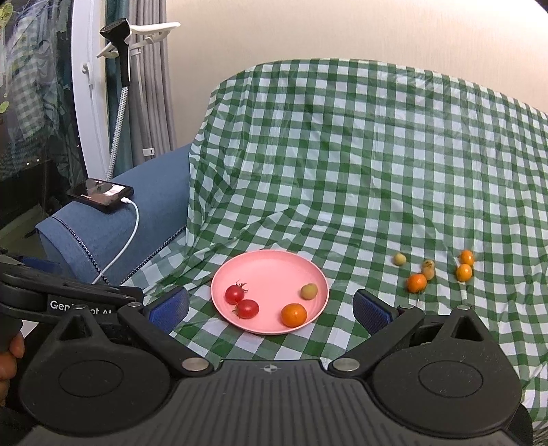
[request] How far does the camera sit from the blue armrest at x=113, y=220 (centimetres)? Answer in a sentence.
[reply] The blue armrest at x=113, y=220 sits 38.6 centimetres from the camera.
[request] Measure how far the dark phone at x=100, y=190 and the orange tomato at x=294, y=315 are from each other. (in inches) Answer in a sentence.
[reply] The Euclidean distance from the dark phone at x=100, y=190 to the orange tomato at x=294, y=315 measures 16.5 inches.
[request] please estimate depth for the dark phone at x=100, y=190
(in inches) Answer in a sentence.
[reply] The range from the camera to the dark phone at x=100, y=190 is 16.2 inches.
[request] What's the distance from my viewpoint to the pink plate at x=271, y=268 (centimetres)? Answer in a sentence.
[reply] The distance from the camera to the pink plate at x=271, y=268 is 49.6 centimetres.
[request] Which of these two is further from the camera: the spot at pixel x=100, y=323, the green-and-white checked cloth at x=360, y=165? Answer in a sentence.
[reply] When the spot at pixel x=100, y=323 and the green-and-white checked cloth at x=360, y=165 are compared by camera distance, the farther is the green-and-white checked cloth at x=360, y=165.
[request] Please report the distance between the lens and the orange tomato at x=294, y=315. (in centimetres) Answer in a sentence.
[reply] The orange tomato at x=294, y=315 appears at a camera distance of 36.8 centimetres.
